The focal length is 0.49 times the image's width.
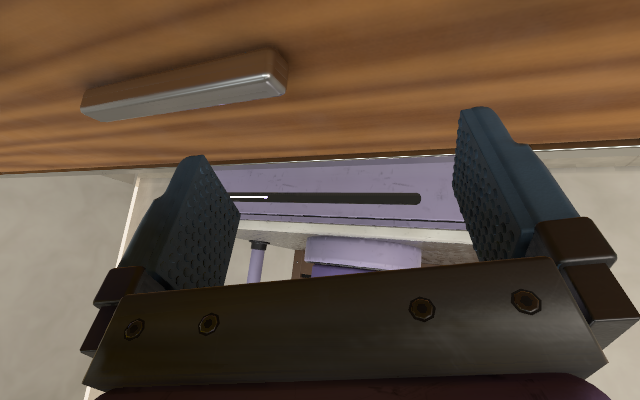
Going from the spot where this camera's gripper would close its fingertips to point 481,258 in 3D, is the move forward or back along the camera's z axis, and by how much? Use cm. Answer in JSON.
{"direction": "back", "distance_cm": 2.3}

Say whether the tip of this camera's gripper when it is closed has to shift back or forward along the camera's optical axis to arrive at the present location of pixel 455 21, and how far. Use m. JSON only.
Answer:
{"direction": "forward", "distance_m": 0.018}

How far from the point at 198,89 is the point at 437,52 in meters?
0.139

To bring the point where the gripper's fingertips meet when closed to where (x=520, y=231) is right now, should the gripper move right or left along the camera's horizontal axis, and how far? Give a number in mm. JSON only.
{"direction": "right", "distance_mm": 41}

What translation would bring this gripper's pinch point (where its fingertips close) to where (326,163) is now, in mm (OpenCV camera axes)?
(2, -28, 223)

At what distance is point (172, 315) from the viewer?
0.071 m

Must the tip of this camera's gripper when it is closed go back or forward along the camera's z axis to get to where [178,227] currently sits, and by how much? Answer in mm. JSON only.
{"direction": "back", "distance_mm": 27}

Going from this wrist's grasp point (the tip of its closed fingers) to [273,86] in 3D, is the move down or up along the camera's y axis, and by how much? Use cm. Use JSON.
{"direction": "up", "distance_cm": 5.2}

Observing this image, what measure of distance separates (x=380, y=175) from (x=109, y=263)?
4675mm

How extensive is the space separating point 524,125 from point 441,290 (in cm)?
22.6

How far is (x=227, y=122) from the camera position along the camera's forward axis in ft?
0.948

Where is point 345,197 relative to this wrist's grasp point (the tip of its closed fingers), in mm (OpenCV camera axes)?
(30, 9, 314)

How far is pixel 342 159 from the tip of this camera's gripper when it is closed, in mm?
211

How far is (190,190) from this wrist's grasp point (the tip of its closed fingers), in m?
0.054

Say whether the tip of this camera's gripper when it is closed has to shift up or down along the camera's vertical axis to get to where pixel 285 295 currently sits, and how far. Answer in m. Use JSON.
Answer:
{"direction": "down", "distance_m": 0.032}

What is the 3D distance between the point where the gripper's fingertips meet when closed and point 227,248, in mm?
54

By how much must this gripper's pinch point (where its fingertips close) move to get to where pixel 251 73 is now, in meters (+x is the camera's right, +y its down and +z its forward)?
(-0.043, -0.058, 0.047)

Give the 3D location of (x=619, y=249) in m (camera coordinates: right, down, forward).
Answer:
(2.145, 0.355, 2.305)

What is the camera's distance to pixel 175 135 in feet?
1.104

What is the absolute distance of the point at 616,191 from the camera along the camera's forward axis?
239.0 centimetres
